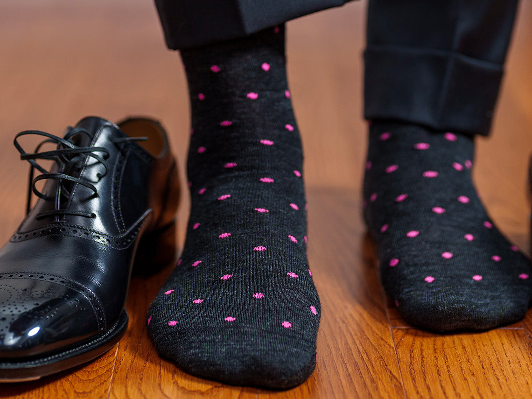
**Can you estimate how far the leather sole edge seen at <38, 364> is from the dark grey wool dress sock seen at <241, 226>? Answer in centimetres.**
Taking depth into account, the dark grey wool dress sock seen at <241, 226> and the leather sole edge seen at <38, 364> are 17.3 cm apart.

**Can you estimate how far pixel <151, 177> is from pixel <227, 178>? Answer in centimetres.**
Taking depth into account, pixel <227, 178> and pixel <151, 177> are 5.9 cm apart.

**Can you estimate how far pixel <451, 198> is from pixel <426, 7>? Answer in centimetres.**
Taking depth into account, pixel <426, 7> and pixel <451, 198> are 16.0 cm apart.

